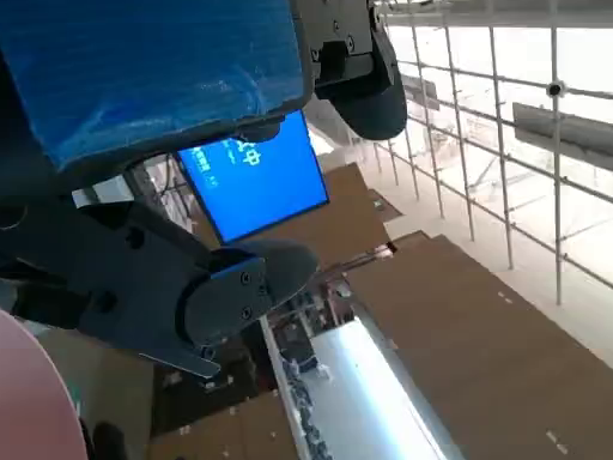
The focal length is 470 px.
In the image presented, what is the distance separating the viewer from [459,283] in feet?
11.370

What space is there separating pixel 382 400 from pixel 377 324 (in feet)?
1.740

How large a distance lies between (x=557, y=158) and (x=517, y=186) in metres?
0.582

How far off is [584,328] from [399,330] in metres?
1.265

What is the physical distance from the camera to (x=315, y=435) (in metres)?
2.734

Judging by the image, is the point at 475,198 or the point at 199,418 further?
the point at 475,198

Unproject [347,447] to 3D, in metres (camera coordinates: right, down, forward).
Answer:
(0.236, 1.235, 2.636)

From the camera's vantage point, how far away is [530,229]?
3.870m

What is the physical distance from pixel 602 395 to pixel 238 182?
2.205m

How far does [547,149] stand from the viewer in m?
3.360

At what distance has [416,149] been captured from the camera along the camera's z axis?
16.947ft

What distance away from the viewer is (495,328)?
2959 millimetres

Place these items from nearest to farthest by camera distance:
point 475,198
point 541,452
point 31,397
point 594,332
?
1. point 31,397
2. point 541,452
3. point 594,332
4. point 475,198

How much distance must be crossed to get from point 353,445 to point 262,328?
1069mm

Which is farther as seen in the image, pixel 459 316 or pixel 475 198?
pixel 475 198

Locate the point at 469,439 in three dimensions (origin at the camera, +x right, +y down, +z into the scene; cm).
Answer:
(81.7, 104.5, 230.4)

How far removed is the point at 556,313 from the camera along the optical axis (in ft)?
10.820

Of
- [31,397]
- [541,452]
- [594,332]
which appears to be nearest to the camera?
[31,397]

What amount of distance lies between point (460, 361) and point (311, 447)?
1.007 metres

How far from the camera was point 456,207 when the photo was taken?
15.503 ft

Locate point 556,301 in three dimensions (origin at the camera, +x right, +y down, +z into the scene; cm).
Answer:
(184.6, 52.7, 341.1)

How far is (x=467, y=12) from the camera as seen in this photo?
3.665m

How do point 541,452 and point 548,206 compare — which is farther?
point 548,206
